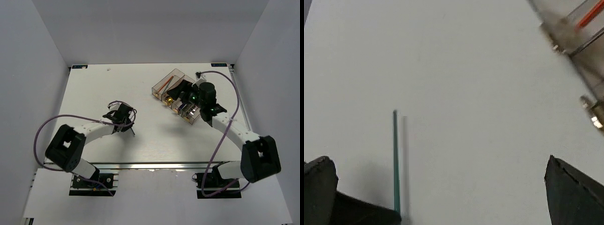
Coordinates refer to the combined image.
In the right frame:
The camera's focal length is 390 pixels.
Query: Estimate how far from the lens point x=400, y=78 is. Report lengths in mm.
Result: Somewhere near 517 mm.
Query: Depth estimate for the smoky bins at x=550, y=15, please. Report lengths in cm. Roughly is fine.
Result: About 31 cm from the camera.
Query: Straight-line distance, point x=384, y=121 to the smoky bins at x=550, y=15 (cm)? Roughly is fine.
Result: It's about 28 cm.
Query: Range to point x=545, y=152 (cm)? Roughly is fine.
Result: Around 35 cm.
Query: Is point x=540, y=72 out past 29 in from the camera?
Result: No.
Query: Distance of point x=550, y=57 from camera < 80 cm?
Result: Yes.
